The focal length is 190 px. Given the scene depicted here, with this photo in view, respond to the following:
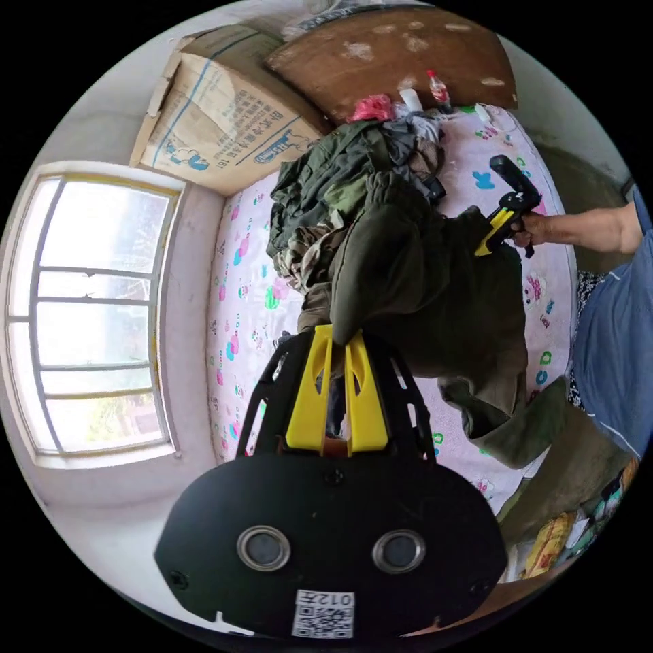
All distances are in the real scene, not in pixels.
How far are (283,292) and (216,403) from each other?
1.388 metres

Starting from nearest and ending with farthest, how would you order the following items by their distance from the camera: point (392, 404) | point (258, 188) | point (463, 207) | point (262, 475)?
1. point (262, 475)
2. point (392, 404)
3. point (463, 207)
4. point (258, 188)

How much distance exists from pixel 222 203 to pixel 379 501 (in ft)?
7.555

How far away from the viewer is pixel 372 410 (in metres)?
0.073

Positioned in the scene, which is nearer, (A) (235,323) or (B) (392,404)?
(B) (392,404)

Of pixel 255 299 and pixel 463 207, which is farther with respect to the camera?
pixel 255 299

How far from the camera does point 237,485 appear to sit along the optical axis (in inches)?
1.67

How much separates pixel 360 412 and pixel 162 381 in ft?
7.017

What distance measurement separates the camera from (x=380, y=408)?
0.243ft

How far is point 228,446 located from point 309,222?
79.66 inches

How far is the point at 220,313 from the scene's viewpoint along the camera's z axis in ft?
4.903

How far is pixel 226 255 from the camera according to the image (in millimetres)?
1459

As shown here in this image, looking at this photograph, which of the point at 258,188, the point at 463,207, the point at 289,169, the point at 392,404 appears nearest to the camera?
the point at 392,404

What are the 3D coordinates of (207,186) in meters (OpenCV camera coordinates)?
(-1.152, -1.375, 1.256)

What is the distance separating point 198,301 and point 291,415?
201.5cm

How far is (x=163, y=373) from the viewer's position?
1.392 m

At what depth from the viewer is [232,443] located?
4.853 ft

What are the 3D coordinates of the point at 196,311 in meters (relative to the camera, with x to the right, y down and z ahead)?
(-1.309, -0.209, 1.596)

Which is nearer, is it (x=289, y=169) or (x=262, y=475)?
(x=262, y=475)

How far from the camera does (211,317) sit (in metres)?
1.603

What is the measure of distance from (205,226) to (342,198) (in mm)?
1588

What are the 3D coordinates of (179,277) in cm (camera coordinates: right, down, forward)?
(-139.5, -51.3, 140.8)

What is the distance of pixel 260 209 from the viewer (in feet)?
3.883
